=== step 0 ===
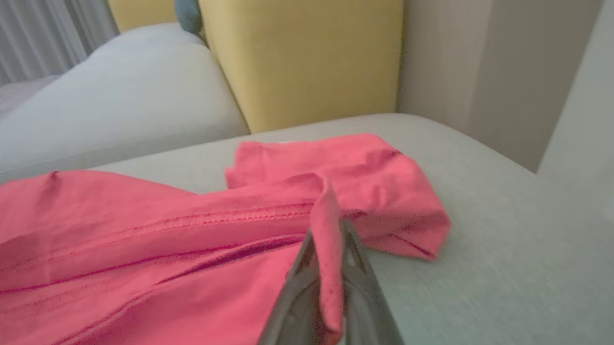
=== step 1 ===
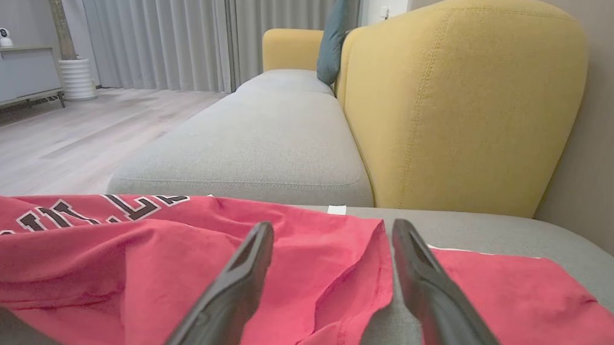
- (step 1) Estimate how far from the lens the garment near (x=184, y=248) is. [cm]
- approx. 21.2 centimetres
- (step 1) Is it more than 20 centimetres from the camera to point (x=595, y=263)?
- yes
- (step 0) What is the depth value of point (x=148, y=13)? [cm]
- approx. 244.1 centimetres
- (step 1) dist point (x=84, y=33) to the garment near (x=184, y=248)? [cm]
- approx. 419.8 centimetres
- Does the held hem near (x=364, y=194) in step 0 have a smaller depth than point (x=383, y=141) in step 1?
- yes
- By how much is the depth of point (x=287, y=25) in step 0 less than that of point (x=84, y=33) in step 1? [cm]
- 289.2 centimetres
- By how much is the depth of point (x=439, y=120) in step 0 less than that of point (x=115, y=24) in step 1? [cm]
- 294.8 centimetres
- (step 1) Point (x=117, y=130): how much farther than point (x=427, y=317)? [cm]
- approx. 206.4 centimetres
